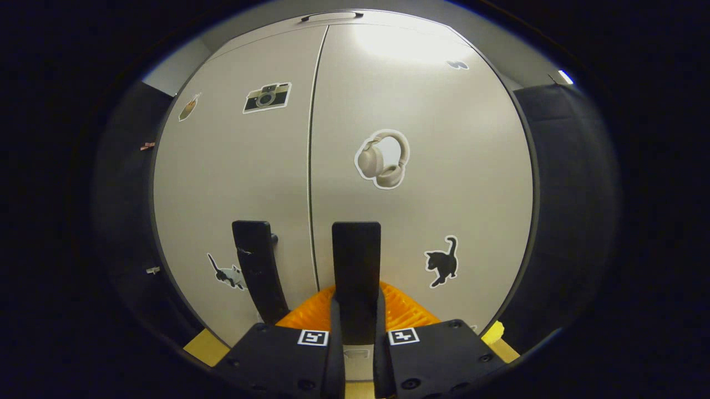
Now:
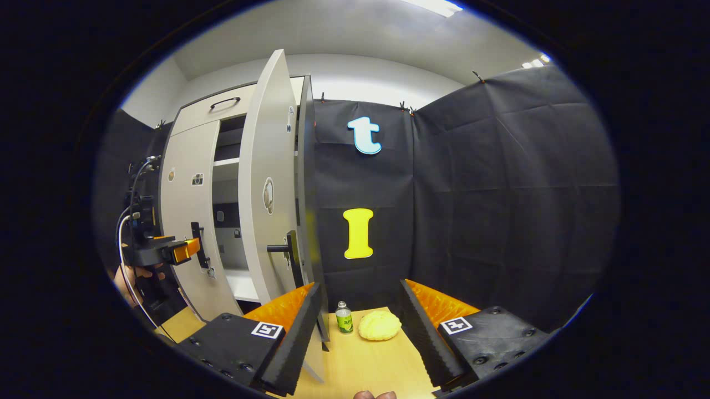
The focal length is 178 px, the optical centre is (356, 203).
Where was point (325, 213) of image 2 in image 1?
hidden
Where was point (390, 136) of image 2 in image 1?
hidden
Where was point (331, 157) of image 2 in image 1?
hidden
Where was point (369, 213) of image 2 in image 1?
hidden
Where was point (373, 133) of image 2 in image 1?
hidden
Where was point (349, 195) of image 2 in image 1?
hidden
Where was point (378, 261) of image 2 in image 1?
hidden
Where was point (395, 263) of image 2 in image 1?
hidden
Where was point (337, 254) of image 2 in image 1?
hidden
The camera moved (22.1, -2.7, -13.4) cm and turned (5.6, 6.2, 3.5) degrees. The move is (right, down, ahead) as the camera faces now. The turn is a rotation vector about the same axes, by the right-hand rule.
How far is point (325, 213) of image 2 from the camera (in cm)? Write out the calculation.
Same point in image 1: hidden, so can't triangulate
Depth ≈ 90.6 cm
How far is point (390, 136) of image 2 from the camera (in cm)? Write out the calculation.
Same point in image 1: hidden, so can't triangulate
Depth ≈ 104.1 cm
